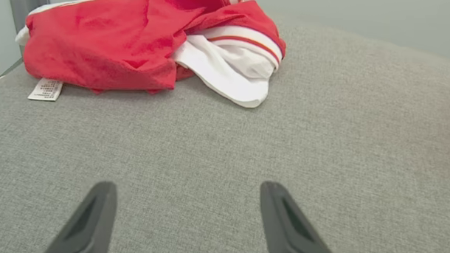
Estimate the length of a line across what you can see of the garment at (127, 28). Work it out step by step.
Real size ≈ 23.8 cm
Edge pixels: (27, 17), (284, 46)
Size in the image = √((284 − 27)² + (46 − 17)²) = 259 px
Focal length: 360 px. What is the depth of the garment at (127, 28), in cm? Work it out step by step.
Depth = focal length × real size ÷ size in the image = 360 × 23.8 ÷ 259 = 33.1 cm
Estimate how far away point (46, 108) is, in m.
0.300
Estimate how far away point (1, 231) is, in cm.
22.8
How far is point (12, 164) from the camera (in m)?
0.258
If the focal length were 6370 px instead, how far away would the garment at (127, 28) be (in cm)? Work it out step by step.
Depth = focal length × real size ÷ size in the image = 6370 × 23.8 ÷ 259 = 585.4 cm
